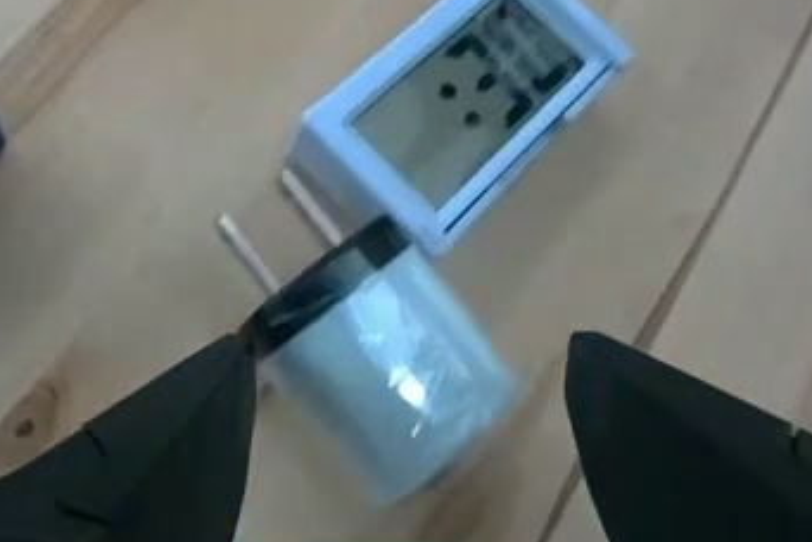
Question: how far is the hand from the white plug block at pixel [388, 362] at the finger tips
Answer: ~4 mm.

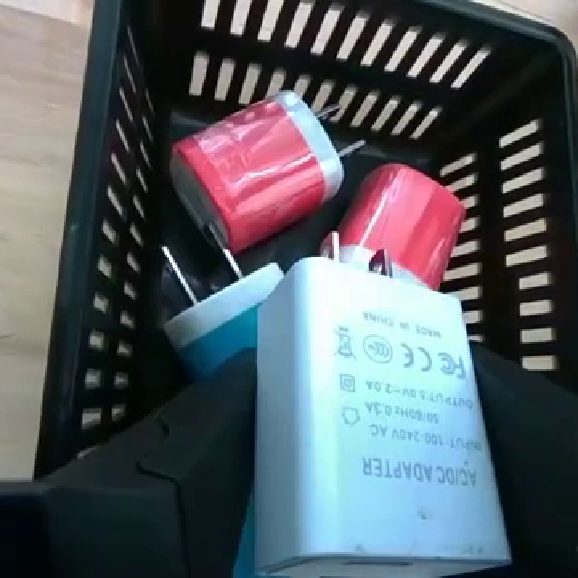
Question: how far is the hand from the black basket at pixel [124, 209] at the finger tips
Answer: ~63 mm.

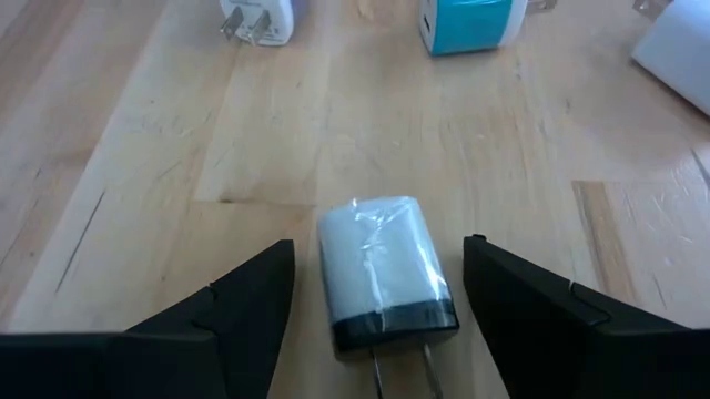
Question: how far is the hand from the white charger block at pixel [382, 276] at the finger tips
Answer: ~25 mm.

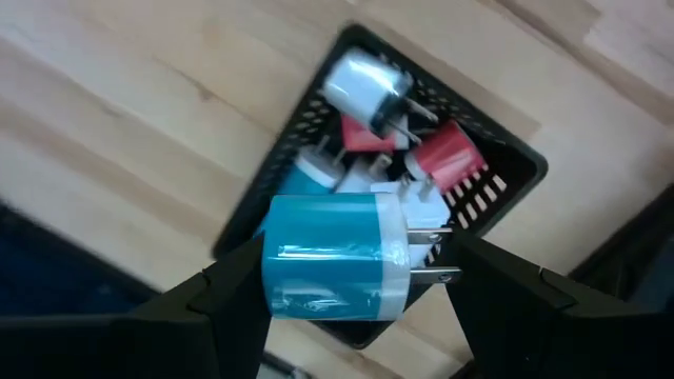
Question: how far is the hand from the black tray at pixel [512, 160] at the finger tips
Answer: ~99 mm.

